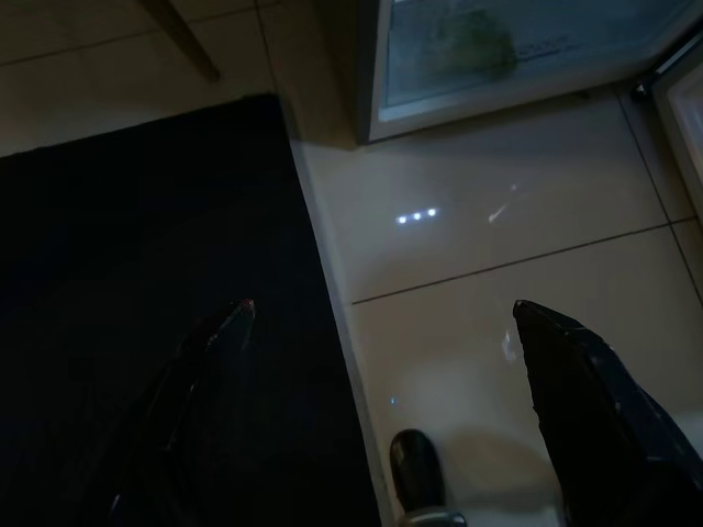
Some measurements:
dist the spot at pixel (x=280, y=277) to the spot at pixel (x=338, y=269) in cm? 8.6 centimeters.
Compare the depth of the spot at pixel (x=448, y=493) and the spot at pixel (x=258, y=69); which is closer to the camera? The spot at pixel (x=448, y=493).
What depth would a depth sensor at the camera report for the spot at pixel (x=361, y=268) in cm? 65.3 centimeters.
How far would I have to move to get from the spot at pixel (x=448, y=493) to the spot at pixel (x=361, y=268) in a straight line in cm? 33.6 centimeters.
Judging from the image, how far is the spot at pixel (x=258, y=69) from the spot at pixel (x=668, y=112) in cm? 63.5 centimeters.
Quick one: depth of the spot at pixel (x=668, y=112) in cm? 65.4 centimeters.
